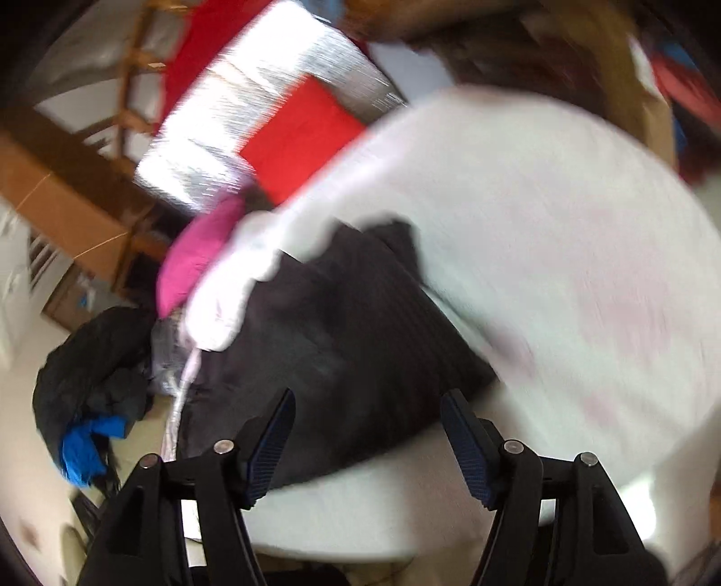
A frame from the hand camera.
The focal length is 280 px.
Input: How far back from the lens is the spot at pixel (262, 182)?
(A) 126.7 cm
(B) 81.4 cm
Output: B
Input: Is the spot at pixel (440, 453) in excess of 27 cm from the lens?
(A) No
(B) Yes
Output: A
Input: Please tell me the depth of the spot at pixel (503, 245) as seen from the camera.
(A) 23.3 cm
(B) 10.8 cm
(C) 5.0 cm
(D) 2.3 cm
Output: A
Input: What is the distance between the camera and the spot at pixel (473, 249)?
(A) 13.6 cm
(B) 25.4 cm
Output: B
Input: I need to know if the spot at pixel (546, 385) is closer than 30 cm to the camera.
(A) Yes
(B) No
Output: A
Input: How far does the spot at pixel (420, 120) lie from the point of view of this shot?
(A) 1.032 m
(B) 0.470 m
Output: B
